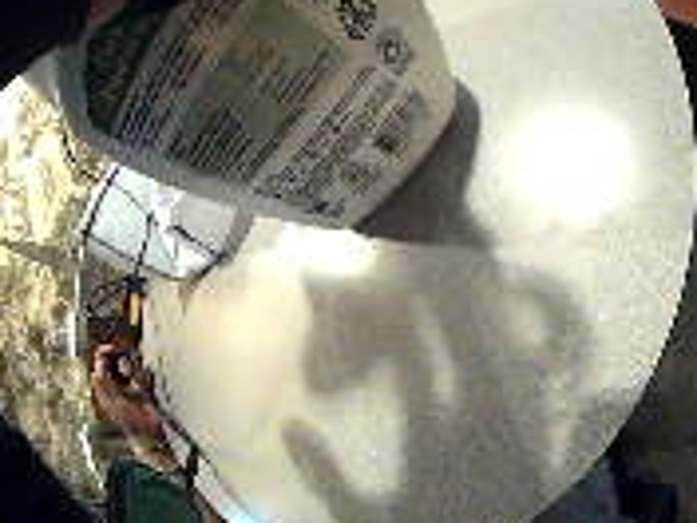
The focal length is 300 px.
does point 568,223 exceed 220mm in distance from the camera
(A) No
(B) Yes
A
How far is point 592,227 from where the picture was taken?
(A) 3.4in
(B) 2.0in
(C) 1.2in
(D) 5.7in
A
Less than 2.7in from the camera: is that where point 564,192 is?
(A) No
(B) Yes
A
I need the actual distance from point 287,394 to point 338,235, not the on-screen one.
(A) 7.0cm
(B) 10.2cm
B
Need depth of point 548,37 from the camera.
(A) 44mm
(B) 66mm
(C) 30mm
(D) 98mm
D
